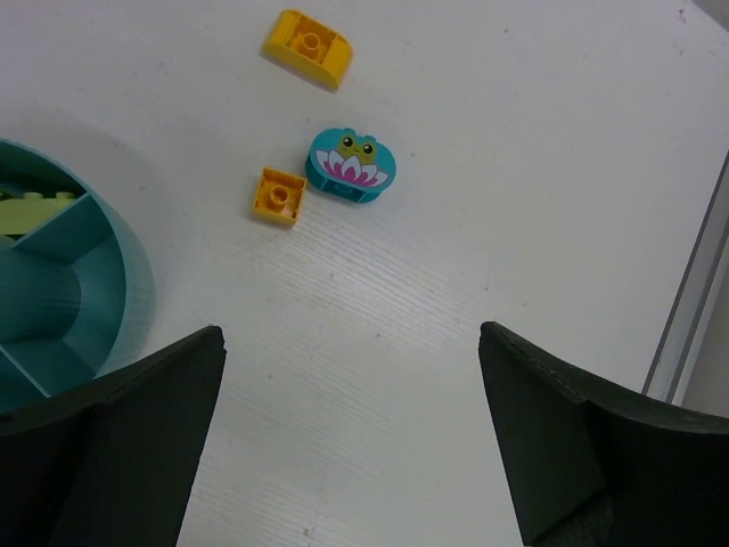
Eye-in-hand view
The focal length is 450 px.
To be level with the small yellow square seen at (279, 196), the gripper must still advance 16.9 centimeters.
Horizontally, the small yellow square seen at (279, 196) is offset from the gripper to the left.
